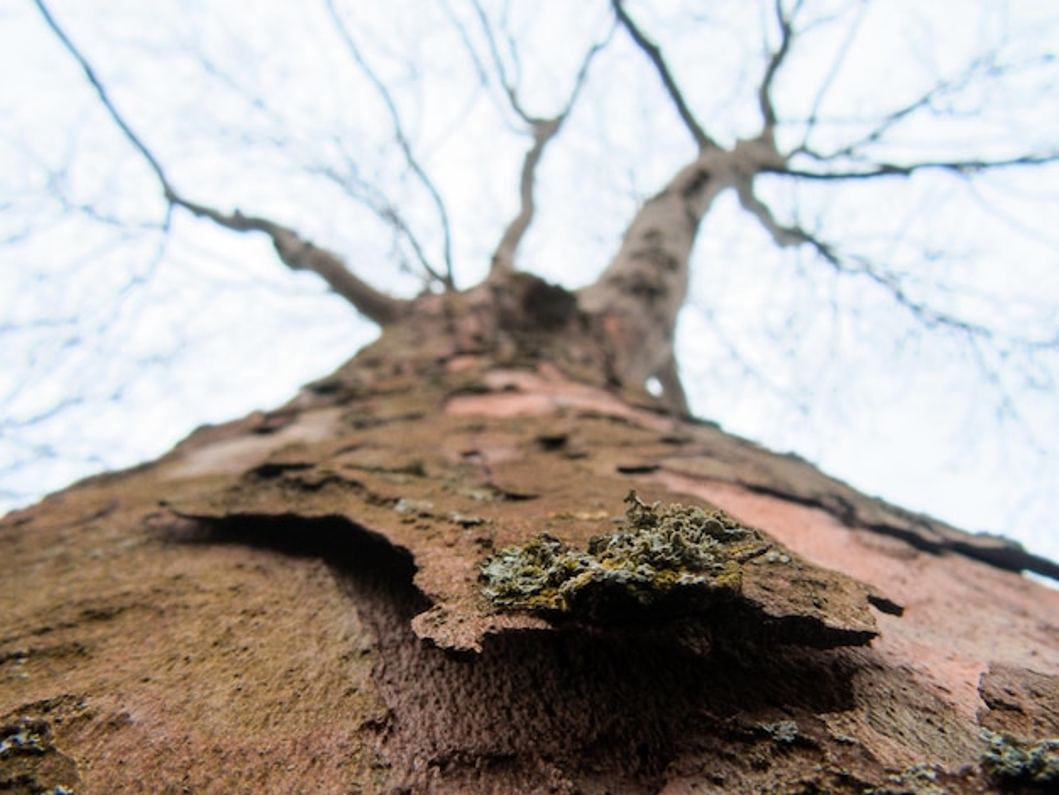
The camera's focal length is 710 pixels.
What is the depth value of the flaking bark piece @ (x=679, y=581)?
9.5 centimetres.
